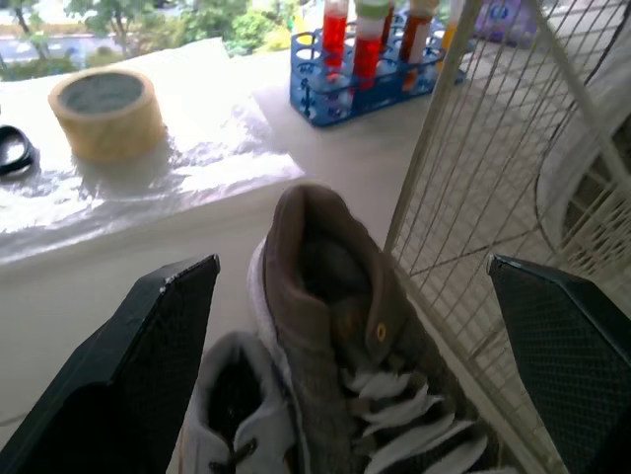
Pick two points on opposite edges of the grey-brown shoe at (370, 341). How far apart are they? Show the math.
Real span: about 7.9 cm
Endpoints: (290, 392), (415, 314)
Apparent span = sqrt((415 - 290)^2 + (392 - 314)^2) = 147 px
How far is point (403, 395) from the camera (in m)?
0.189
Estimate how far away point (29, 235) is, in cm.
30.7
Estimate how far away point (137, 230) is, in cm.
31.7
